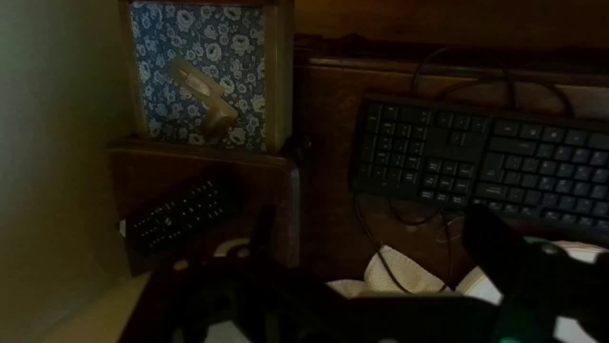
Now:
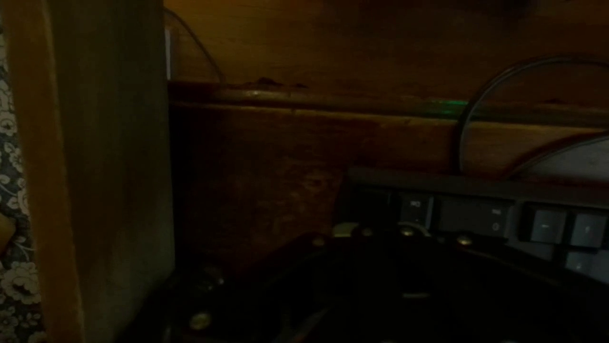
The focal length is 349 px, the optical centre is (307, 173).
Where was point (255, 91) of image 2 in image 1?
[326, 59]
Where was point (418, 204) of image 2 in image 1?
[392, 109]
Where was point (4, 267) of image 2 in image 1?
[228, 131]
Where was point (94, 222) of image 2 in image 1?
[276, 108]
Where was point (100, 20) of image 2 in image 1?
[280, 42]
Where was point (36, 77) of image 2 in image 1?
[269, 64]
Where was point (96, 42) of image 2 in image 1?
[279, 50]
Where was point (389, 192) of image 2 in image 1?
[378, 103]
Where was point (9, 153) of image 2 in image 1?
[234, 86]
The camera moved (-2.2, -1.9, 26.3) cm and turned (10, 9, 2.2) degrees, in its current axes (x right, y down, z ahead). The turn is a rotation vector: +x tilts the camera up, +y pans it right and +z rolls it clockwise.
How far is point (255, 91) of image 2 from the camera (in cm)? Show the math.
In image 1: (326, 59)
Lens distortion: small
Corrected for the turn = (326, 59) rotated by (-10, -9, -2.2) degrees = (268, 124)
Shift in y = 124 - 91 = 33 px
Pixels from centre = 124 - 173 = -49 px
Depth = (focal length · move down - pixels from centre · move ahead) / shift = (349 · (-1.9) - (-49) · 26.3) / 33 = (-663.1 - (-1288.7)) / 33 = 625.6 / 33 = 19.0 cm
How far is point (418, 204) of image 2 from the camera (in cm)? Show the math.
In image 1: (392, 109)
Lens distortion: small
Corrected for the turn = (392, 109) rotated by (-10, -9, -2.2) degrees = (333, 169)
Shift in x = 333 - 418 = -85 px
Pixels from centre = 333 - 307 = 26 px
Depth = (focal length · move right - pixels from centre · move ahead) / shift = (349 · (-2.2) - 26 · 26.3) / (-85) = (-767.8 - 683.8) / (-85) = -1451.6 / (-85) = 17.1 cm
